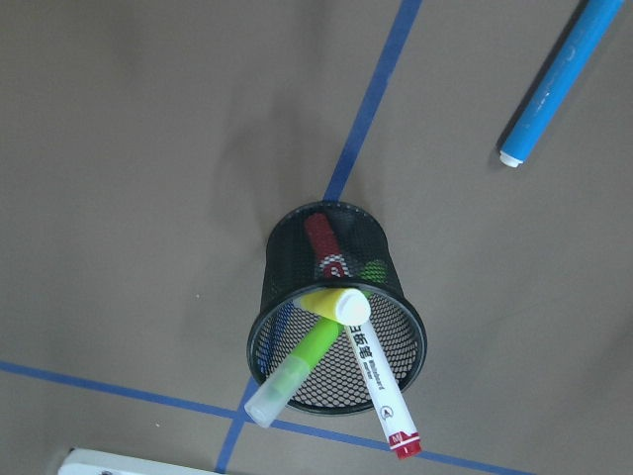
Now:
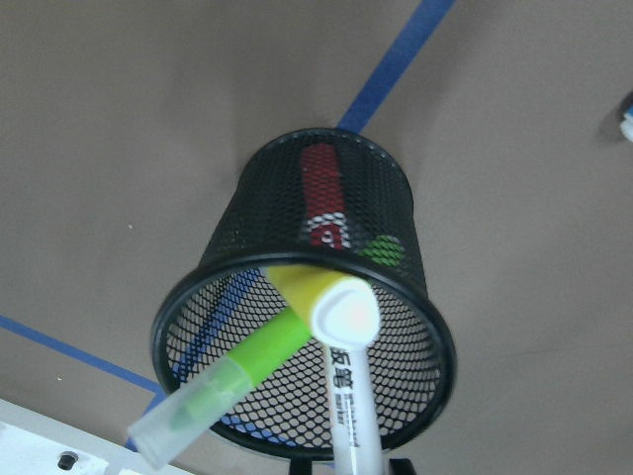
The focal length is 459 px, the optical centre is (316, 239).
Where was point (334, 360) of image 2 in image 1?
[357, 343]
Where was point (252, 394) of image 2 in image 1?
[309, 380]
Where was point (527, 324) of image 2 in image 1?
[488, 299]
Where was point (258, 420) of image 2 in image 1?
[317, 395]
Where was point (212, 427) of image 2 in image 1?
[289, 403]
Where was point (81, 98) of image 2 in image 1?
[155, 220]
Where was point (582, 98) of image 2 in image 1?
[470, 148]
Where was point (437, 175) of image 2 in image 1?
[395, 214]
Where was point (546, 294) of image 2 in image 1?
[493, 275]
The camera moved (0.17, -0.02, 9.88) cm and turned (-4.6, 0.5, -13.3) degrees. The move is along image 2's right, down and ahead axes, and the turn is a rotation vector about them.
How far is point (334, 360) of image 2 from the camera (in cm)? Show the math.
In image 1: (357, 343)
Lens distortion: small
With the camera's turn undone = (357, 343) rotated by (4.6, -0.5, 13.3) degrees = (332, 311)
Parallax in y = 311 - 360 = -49 px
Pixels from centre = 311 - 239 = 72 px
Depth = (focal length · move down - pixels from centre · move ahead) / parallax = (459 · (-0.02) - 72 · 9.88) / (-49) = (-9.18 - 711.36) / (-49) = -720.54 / (-49) = 14.7 cm
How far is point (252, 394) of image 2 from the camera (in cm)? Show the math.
In image 1: (309, 380)
Lens distortion: small
With the camera's turn undone = (309, 380) rotated by (4.6, -0.5, 13.3) degrees = (278, 335)
Parallax in y = 335 - 394 = -59 px
Pixels from centre = 335 - 239 = 96 px
Depth = (focal length · move down - pixels from centre · move ahead) / parallax = (459 · (-0.02) - 96 · 9.88) / (-59) = (-9.18 - 948.48) / (-59) = -957.66 / (-59) = 16.2 cm
